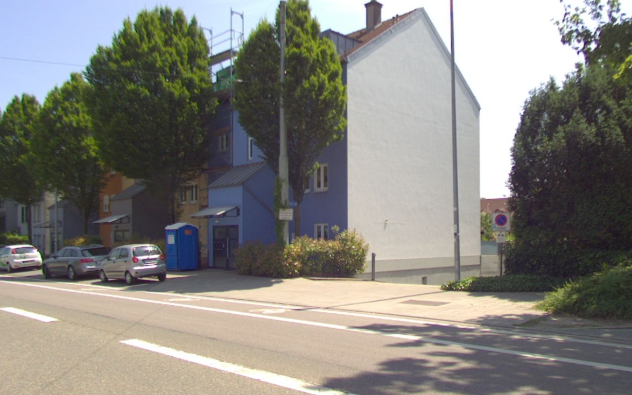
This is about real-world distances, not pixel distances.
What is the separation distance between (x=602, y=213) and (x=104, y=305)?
42.8 ft

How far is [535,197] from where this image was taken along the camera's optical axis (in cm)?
1530

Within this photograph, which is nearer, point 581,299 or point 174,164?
point 581,299

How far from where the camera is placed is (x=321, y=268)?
21759 mm

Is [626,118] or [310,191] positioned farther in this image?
[310,191]

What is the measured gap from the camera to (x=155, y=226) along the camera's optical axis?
34313 millimetres

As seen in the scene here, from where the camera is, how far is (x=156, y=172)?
91.7 ft

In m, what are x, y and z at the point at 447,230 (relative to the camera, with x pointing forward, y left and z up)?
(29.03, -7.23, -1.76)

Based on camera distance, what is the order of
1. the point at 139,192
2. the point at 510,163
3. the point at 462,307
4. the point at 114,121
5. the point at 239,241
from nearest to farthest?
the point at 462,307 < the point at 510,163 < the point at 239,241 < the point at 114,121 < the point at 139,192

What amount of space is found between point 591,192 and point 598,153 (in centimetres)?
109

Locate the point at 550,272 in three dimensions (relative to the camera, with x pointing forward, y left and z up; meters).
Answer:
(15.23, -6.94, -2.13)

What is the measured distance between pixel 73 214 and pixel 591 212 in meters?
37.9

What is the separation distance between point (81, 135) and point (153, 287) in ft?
63.2

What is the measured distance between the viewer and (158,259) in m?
21.8

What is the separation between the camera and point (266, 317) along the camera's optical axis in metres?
11.0

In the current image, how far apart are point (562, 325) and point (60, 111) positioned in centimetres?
3838

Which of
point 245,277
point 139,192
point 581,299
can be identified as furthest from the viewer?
point 139,192

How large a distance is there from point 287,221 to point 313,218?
4048mm

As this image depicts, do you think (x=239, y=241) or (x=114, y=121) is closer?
(x=239, y=241)

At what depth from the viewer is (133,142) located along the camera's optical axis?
27215 millimetres

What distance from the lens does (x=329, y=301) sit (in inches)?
572

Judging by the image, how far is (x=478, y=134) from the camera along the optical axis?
31.9 meters

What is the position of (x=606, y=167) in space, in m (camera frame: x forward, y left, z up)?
(13.68, -7.70, 0.78)
